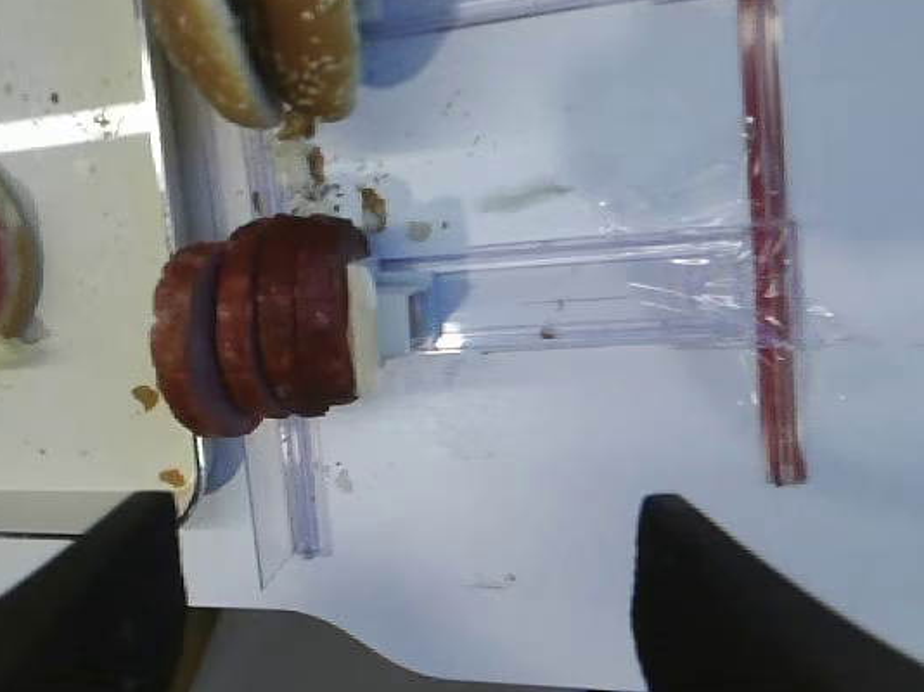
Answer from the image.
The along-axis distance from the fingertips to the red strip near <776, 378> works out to 5.6 in.
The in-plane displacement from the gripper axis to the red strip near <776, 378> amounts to 4.6 in to the right and 1.5 in down.
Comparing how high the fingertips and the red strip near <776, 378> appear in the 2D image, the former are lower.
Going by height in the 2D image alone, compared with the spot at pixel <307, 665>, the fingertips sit higher.
